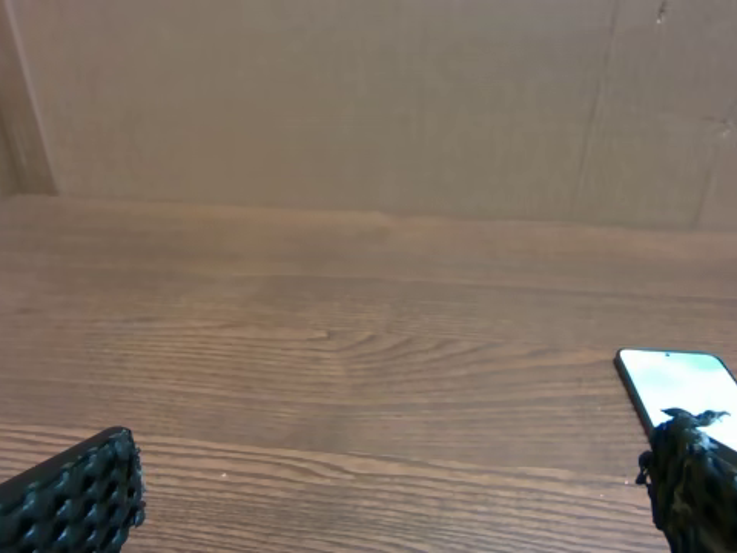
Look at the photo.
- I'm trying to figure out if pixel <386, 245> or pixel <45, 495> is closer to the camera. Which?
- pixel <45, 495>
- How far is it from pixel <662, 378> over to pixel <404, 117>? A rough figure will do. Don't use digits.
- three hundred eighty-one millimetres
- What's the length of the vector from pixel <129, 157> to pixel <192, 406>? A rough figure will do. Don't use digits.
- four hundred twenty-eight millimetres
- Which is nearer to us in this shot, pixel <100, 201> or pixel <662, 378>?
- pixel <662, 378>
